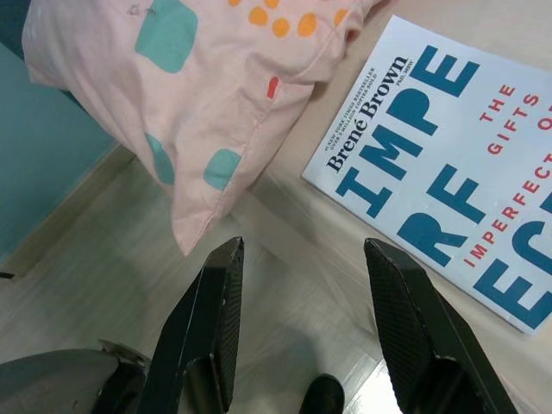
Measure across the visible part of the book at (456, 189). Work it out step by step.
True size: about 14.3 cm
Endpoints: (418, 257), (528, 67)
Apparent size = sqrt((528 - 418)^2 + (257 - 67)^2) = 220 px
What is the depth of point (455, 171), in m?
0.245
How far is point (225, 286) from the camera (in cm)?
8.4
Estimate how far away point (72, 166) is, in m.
0.806
